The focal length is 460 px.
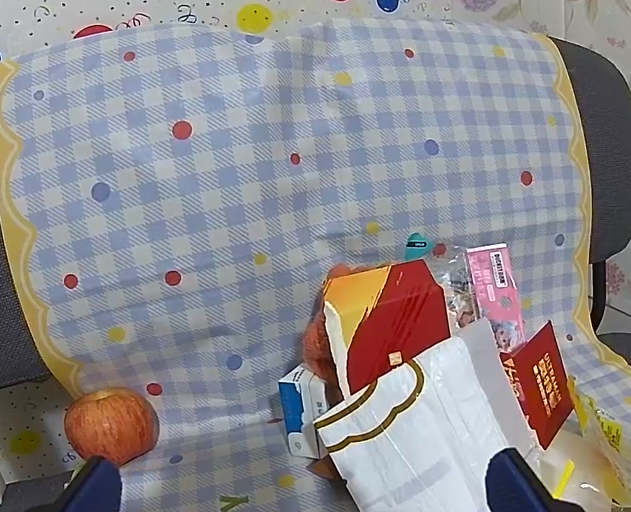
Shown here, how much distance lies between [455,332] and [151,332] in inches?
9.34

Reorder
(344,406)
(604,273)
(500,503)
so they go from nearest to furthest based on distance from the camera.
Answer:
(500,503) < (344,406) < (604,273)

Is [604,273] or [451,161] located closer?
[451,161]

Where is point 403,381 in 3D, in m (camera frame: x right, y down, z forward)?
(0.052, 0.073, 0.257)

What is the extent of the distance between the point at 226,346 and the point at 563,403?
291 millimetres

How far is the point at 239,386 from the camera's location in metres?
0.399

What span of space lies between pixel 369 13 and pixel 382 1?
36mm

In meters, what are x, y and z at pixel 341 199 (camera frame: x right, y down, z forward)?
(0.023, -0.049, 0.391)

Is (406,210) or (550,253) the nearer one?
(406,210)

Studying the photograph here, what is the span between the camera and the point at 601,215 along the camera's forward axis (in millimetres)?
464

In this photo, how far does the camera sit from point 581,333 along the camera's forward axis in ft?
1.564

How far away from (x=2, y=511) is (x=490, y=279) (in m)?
0.457

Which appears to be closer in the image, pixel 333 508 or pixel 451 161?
pixel 333 508

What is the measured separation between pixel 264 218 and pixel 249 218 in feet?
0.043

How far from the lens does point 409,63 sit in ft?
1.300

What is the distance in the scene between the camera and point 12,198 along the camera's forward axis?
29.8 centimetres

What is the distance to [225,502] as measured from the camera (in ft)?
0.966

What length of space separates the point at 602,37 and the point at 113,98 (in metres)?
0.642

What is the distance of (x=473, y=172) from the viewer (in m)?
0.419

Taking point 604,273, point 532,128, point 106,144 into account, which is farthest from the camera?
point 604,273

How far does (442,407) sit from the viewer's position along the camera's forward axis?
0.828 feet

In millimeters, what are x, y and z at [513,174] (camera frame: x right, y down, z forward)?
(200, -89, 432)

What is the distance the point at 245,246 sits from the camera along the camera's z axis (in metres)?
0.357
